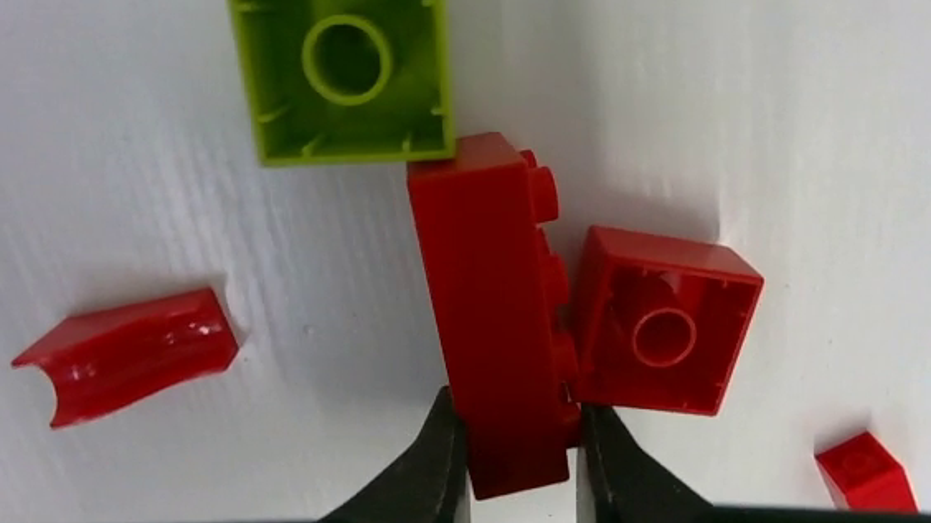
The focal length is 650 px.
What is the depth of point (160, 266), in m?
0.13
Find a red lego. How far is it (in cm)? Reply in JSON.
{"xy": [662, 304], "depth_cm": 12.5}
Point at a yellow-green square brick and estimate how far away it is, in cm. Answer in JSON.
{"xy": [339, 23], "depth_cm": 9.9}
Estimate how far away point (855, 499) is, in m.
0.16
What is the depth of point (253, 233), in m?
0.13
